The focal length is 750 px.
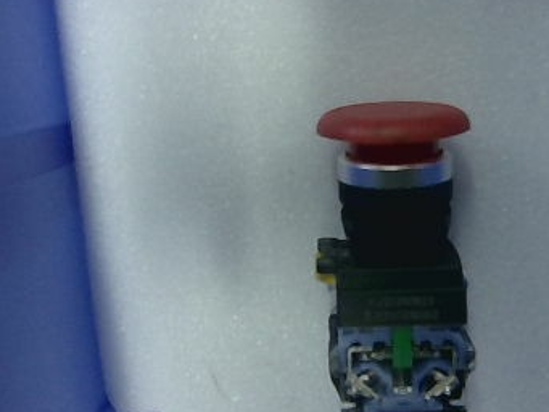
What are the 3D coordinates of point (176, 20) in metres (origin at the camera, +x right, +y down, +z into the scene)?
(-0.027, -0.051, 0.207)

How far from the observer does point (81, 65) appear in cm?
21.0

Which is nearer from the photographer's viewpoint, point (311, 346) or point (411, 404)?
point (411, 404)

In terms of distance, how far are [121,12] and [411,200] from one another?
96mm

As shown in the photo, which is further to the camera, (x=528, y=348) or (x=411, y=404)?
(x=528, y=348)

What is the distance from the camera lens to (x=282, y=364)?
0.730 ft

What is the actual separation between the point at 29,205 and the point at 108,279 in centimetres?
4.0

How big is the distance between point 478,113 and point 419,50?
0.024 meters

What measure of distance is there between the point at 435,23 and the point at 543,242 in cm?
6.9

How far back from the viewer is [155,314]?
223 mm

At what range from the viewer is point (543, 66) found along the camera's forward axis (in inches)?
7.85

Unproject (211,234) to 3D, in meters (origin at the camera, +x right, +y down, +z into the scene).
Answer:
(-0.018, 0.008, 0.217)

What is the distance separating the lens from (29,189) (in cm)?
19.0

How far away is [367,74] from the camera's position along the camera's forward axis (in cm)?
20.5

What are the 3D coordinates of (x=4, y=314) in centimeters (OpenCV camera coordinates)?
(-6.0, 2.4, 17.5)

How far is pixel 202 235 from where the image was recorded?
0.713 feet

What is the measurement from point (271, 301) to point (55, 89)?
8.4 cm

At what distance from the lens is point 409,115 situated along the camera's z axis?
0.178 metres

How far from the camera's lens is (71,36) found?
0.685 ft

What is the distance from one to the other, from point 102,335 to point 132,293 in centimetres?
1.6
